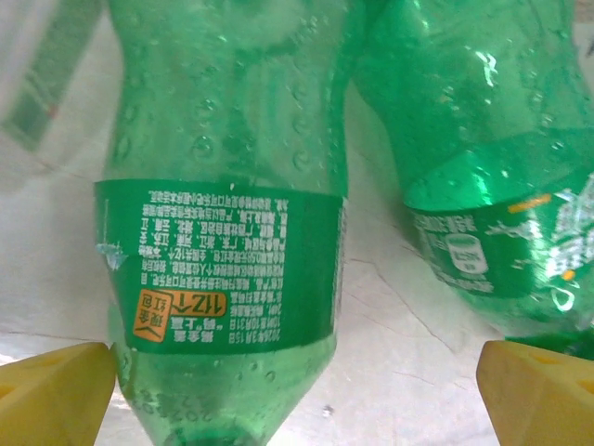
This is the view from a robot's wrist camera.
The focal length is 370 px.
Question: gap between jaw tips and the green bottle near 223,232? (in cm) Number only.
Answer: 4.4

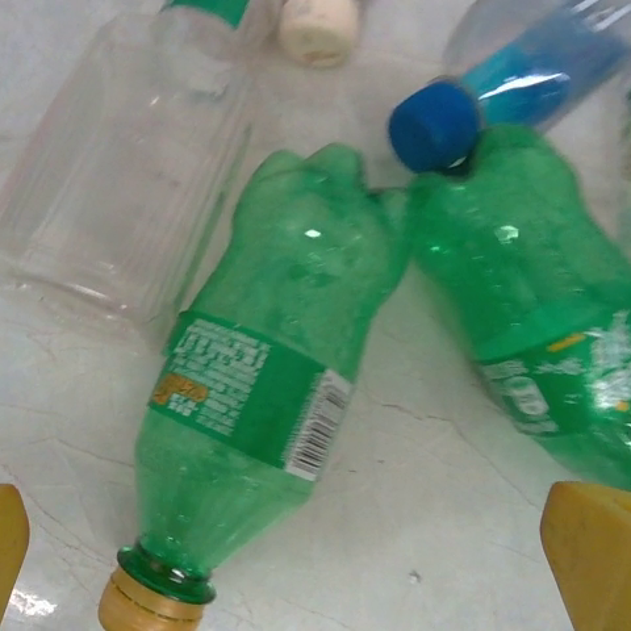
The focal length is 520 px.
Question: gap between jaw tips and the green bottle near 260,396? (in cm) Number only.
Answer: 4.9

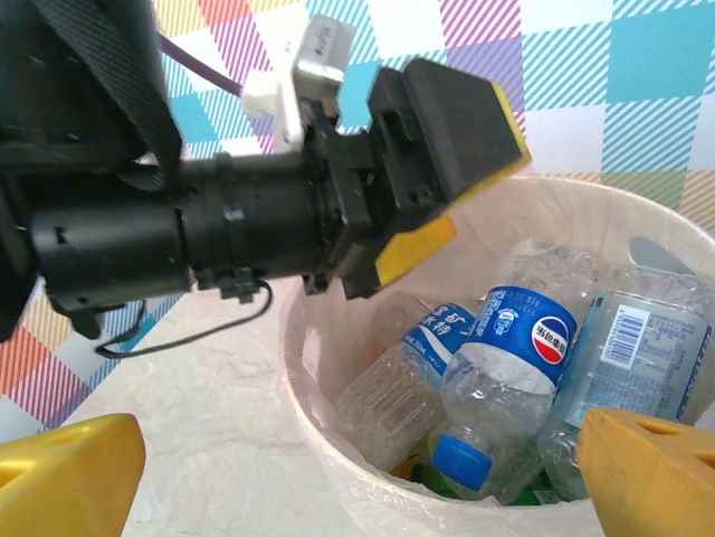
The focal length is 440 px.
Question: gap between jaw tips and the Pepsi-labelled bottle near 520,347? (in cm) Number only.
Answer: 17.6

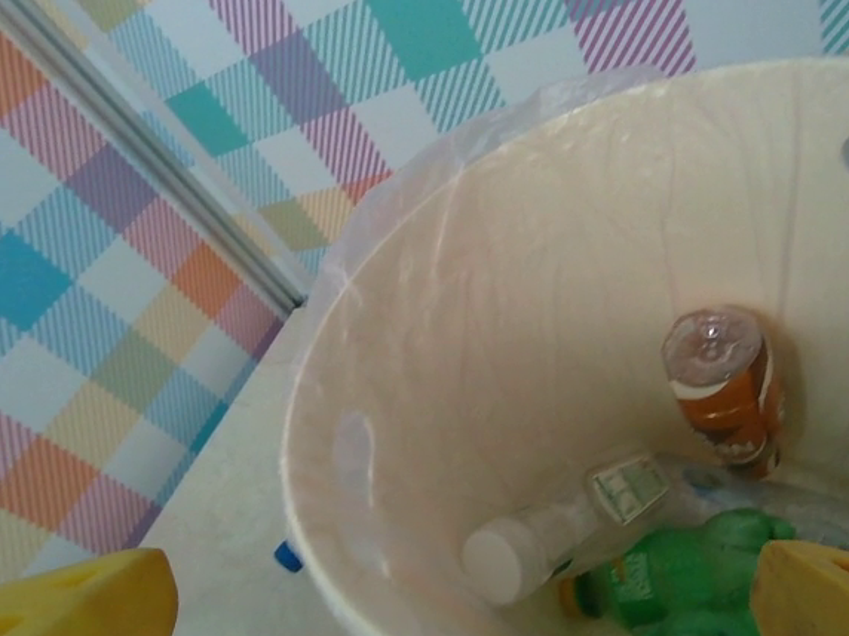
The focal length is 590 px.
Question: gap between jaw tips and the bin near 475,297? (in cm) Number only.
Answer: 24.7

